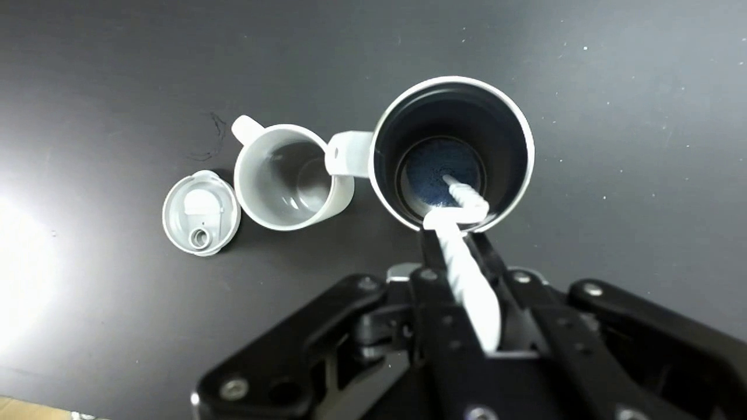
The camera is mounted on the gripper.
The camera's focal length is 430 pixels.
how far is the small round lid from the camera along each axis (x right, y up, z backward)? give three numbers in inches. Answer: (-7.6, 0.3, -18.7)
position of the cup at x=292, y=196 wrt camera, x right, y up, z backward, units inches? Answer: (-3.5, 0.7, -17.8)
